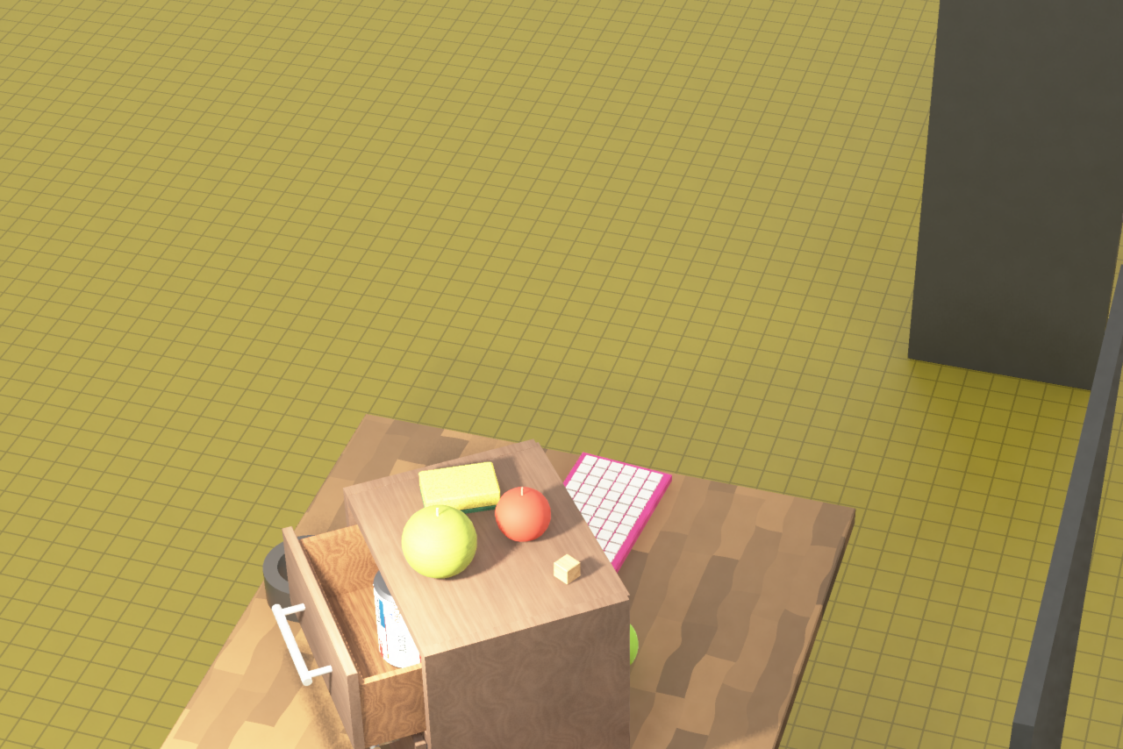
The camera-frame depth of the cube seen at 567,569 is 260 cm.
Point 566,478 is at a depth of 318 cm.
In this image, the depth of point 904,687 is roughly 376 cm.
